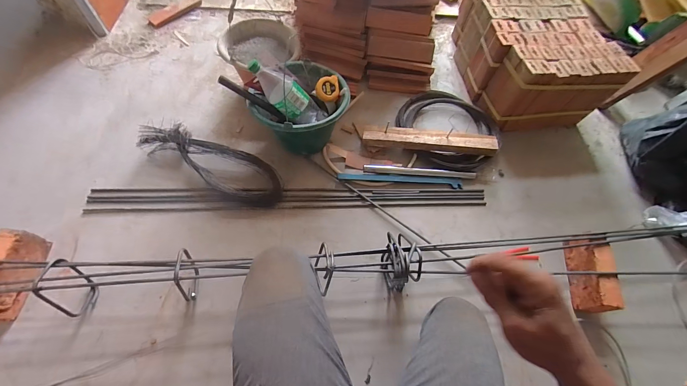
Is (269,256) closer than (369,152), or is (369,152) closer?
(269,256)

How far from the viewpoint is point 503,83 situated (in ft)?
3.001

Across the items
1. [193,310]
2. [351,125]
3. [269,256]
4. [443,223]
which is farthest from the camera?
[351,125]

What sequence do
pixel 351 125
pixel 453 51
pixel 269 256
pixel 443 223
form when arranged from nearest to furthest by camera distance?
pixel 269 256 → pixel 443 223 → pixel 351 125 → pixel 453 51

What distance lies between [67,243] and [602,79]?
148.1 cm

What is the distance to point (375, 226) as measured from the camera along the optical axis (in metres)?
0.822

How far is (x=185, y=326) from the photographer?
0.703m

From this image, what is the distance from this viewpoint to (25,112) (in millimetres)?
1000

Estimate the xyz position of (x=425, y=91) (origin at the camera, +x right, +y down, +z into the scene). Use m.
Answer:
(0.293, -0.363, 1.061)

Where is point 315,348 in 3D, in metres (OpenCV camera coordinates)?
(-0.043, 0.240, 0.461)

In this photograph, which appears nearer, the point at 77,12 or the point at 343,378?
the point at 343,378

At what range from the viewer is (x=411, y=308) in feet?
2.491

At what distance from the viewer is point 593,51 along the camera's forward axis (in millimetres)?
841

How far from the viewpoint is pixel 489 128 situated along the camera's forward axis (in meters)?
0.970

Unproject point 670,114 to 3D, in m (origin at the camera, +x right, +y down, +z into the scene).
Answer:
(0.911, -0.220, 0.831)

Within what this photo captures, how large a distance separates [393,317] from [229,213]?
516 millimetres

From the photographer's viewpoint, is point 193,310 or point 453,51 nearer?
point 193,310

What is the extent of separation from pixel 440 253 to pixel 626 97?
863 millimetres

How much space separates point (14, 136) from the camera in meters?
0.946

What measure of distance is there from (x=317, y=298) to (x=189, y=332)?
15.38 inches

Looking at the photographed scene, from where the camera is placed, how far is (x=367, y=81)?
3.567 ft

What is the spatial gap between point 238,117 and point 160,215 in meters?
0.398

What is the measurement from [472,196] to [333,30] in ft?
2.405
